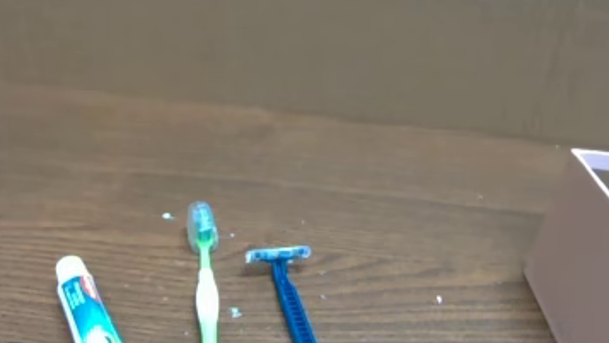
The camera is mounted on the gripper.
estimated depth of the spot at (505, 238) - 17.6 in
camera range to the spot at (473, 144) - 23.5 in
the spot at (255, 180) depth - 19.1 in
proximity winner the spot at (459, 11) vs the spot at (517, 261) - The spot at (517, 261)
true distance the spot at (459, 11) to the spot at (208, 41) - 10.3 in
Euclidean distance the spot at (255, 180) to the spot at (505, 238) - 8.4 in
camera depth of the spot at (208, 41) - 23.3 in
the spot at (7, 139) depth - 19.9 in
